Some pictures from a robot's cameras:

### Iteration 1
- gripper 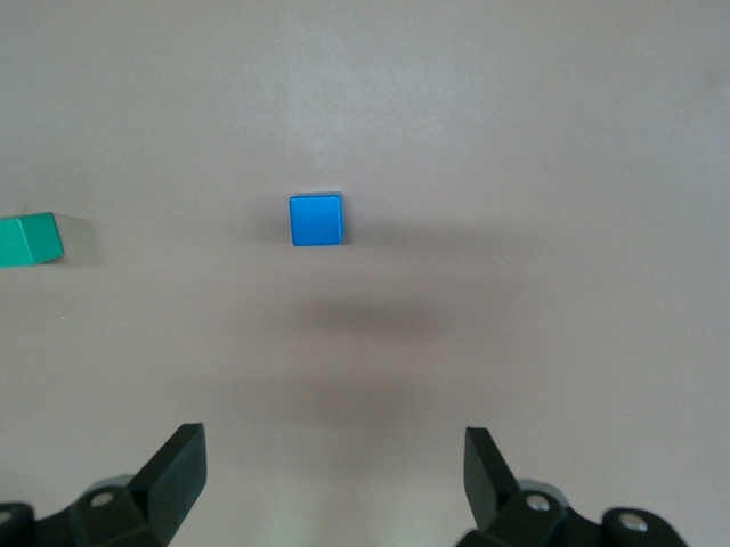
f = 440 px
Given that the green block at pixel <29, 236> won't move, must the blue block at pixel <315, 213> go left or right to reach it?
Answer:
left

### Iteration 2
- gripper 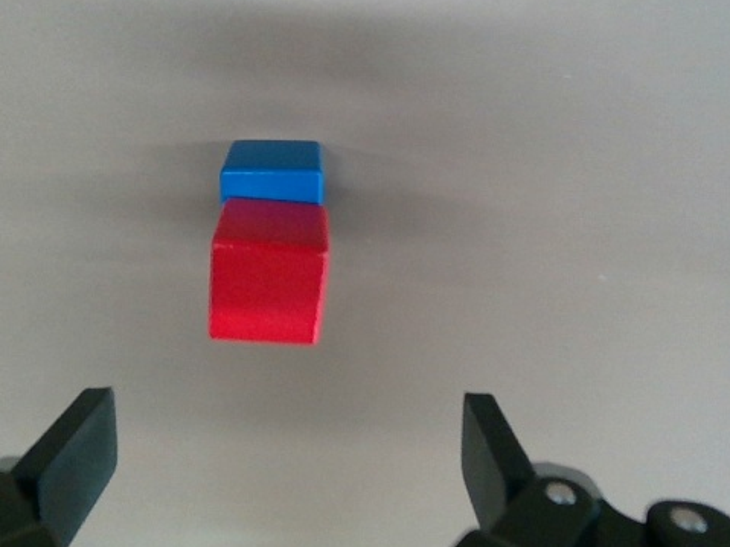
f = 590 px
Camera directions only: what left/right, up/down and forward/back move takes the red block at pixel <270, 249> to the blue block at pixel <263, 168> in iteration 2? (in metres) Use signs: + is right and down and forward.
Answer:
(-0.009, -0.036, 0.045)
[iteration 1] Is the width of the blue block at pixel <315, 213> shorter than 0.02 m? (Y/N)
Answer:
N
